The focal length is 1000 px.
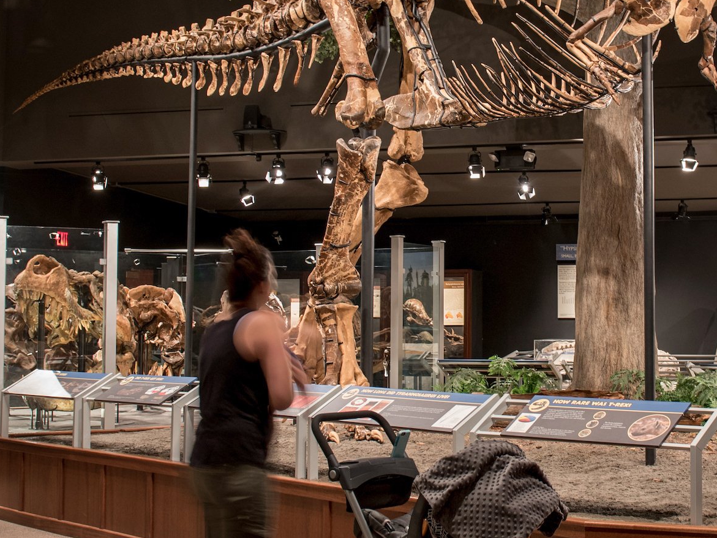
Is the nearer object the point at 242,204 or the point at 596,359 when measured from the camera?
the point at 596,359

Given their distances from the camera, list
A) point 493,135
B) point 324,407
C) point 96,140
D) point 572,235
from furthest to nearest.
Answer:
point 572,235 > point 96,140 > point 493,135 > point 324,407

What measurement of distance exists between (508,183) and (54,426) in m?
6.51

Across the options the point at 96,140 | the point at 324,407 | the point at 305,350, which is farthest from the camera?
the point at 96,140

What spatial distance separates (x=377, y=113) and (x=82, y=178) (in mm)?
7874

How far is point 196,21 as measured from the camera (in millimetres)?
11768

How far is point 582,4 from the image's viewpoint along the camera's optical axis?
819 cm

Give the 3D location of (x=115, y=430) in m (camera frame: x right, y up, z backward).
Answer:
(-1.95, -1.32, -8.56)

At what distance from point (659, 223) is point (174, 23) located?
7177 millimetres

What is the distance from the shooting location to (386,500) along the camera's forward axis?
3495mm

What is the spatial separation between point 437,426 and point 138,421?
5.46 m

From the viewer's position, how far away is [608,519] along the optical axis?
3909 millimetres

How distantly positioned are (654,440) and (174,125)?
29.8ft

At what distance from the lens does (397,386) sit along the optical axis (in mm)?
9121

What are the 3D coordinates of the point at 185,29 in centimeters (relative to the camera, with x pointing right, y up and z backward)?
(-142, 202, -869)

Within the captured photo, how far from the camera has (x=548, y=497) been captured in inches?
120

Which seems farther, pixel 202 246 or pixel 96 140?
pixel 202 246

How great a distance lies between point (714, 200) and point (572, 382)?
6.46 metres

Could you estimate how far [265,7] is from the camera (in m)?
7.64

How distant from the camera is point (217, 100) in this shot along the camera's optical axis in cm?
1176

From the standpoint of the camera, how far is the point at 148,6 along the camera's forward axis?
12.2 meters

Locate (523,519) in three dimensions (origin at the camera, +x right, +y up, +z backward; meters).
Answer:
(0.50, -0.75, -2.97)
